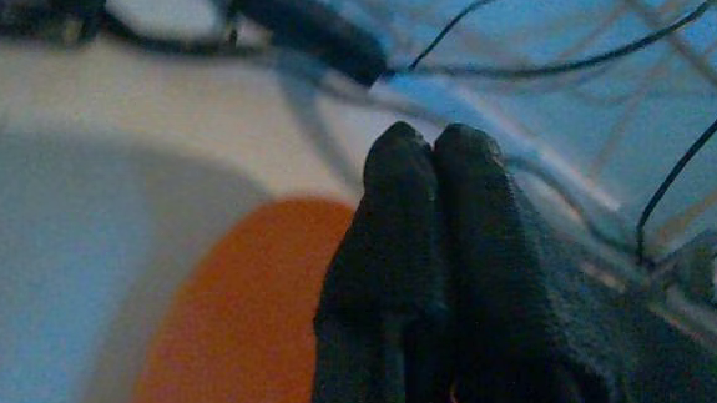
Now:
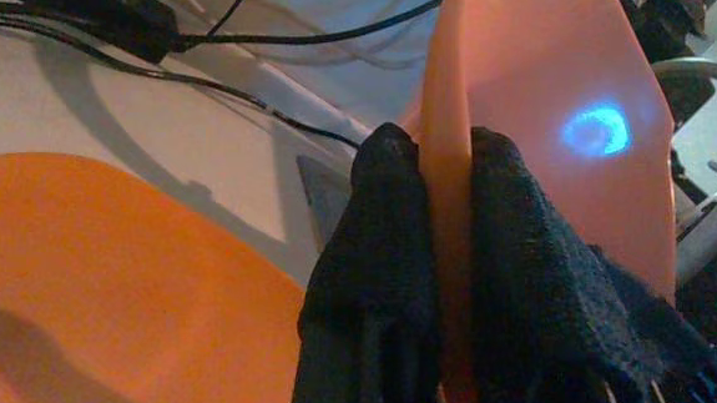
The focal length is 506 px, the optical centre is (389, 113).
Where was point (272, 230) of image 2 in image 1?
hidden
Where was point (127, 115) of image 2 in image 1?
[349, 144]
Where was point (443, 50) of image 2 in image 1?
moved
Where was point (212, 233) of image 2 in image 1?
hidden
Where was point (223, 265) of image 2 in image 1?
hidden
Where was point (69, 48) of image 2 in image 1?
[300, 78]
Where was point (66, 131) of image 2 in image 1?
[305, 161]
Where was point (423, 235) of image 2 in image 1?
on the gripper
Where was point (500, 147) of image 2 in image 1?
on the gripper
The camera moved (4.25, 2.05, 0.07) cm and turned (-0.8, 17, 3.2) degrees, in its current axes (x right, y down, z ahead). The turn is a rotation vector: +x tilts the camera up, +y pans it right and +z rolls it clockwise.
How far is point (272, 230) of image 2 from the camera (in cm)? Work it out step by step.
Same point in image 1: hidden, so can't triangulate
Estimated depth ≈ 34.8 cm
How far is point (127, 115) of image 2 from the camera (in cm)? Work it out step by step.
Same point in image 1: (349, 144)
Lens distortion: small
With the camera's turn undone = (349, 144) rotated by (0.8, -17, -3.2) degrees = (191, 146)
Disparity in x = 191 - 127 = 64 px
Pixels from centre = 191 - 389 = -198 px
Depth = (focal length · move right - pixels from centre · move ahead) / disparity = (506 · 4.25 - (-198) · 0.07) / 64 = (2150.5 - (-13.86)) / 64 = 2164.36 / 64 = 33.8 cm
